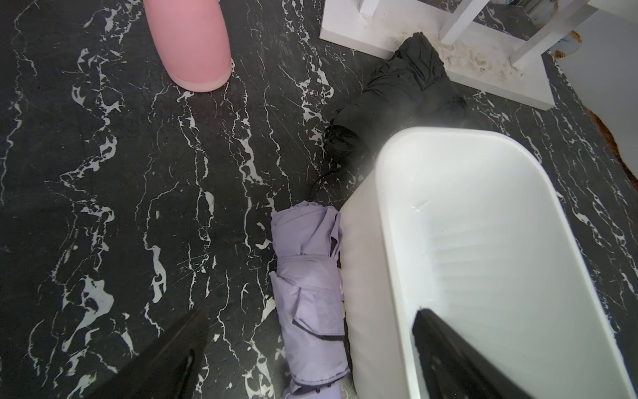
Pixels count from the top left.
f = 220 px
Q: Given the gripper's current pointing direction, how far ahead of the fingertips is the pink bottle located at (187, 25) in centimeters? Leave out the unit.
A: 20.5
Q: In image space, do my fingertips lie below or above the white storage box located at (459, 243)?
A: below
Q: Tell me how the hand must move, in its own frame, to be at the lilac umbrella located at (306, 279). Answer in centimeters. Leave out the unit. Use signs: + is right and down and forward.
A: -0.5, +6.4, +8.3
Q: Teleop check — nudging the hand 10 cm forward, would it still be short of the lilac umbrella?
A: no
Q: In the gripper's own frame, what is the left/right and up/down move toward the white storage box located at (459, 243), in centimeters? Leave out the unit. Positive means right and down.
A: +17.0, +7.5
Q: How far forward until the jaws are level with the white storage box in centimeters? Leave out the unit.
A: 14.3
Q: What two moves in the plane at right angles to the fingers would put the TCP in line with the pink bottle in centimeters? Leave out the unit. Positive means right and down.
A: -12.4, -12.8
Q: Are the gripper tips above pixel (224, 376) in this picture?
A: yes
